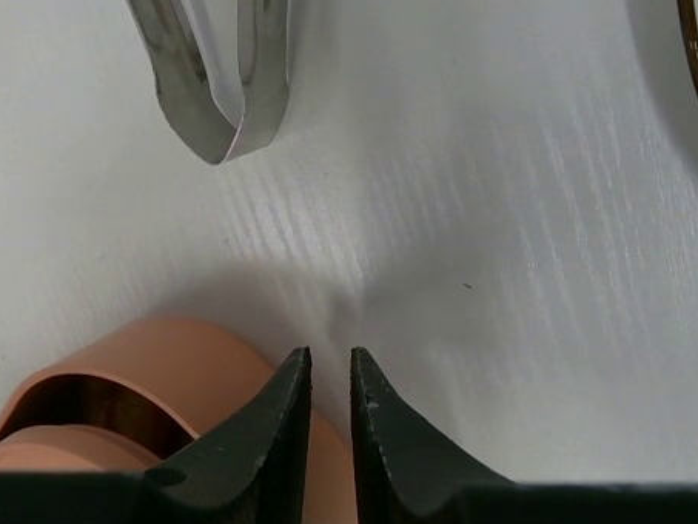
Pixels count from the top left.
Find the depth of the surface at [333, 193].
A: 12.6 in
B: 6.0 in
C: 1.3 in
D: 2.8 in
B
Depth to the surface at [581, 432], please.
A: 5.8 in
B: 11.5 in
A
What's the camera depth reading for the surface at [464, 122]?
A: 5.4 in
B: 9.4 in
A
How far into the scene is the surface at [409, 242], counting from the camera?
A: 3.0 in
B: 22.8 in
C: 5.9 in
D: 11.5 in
C
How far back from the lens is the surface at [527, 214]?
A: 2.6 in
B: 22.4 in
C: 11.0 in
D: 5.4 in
D
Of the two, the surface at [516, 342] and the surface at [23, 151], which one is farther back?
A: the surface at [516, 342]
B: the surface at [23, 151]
B
